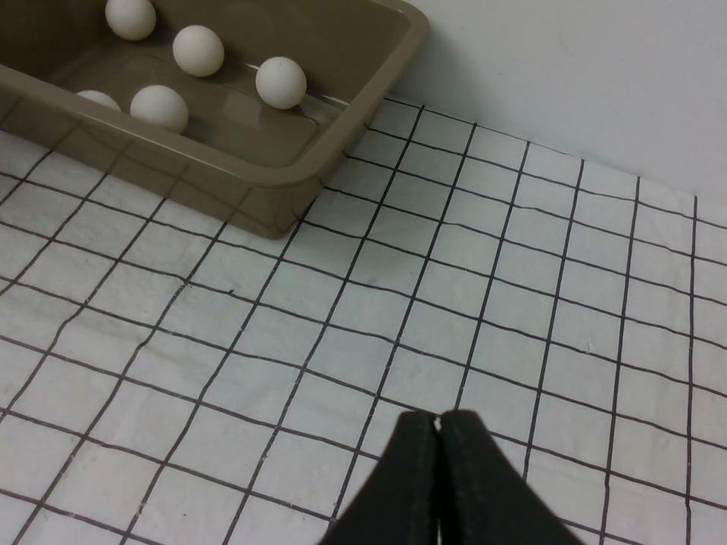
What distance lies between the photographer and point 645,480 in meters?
0.392

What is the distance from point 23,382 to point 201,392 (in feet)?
0.317

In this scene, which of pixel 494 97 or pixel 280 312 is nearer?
pixel 280 312

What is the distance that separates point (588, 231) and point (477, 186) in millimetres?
92

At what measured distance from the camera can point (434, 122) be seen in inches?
22.83

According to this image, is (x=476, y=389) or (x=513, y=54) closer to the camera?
(x=476, y=389)

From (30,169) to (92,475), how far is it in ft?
0.783

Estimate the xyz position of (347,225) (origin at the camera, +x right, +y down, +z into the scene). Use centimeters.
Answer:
(-1.2, -3.4, 49.8)

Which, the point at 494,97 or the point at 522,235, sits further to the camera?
the point at 494,97

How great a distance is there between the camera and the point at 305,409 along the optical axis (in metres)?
0.403

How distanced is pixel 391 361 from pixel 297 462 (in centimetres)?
8.7

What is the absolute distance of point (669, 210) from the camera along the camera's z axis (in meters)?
0.539

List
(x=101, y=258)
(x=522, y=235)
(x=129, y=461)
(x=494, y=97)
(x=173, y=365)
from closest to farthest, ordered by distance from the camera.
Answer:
1. (x=129, y=461)
2. (x=173, y=365)
3. (x=101, y=258)
4. (x=522, y=235)
5. (x=494, y=97)

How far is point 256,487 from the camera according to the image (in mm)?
372

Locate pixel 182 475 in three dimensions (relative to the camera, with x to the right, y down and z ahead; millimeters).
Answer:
(-96, 108, 373)

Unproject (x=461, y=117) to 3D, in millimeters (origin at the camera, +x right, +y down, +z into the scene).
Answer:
(84, -133, 586)

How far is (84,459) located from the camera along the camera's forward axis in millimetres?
375

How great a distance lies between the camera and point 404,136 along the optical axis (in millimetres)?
566

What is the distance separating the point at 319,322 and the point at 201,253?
96mm

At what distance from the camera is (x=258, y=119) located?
56.0 cm

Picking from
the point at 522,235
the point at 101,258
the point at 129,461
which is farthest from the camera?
the point at 522,235

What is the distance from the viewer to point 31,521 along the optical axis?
0.354 m
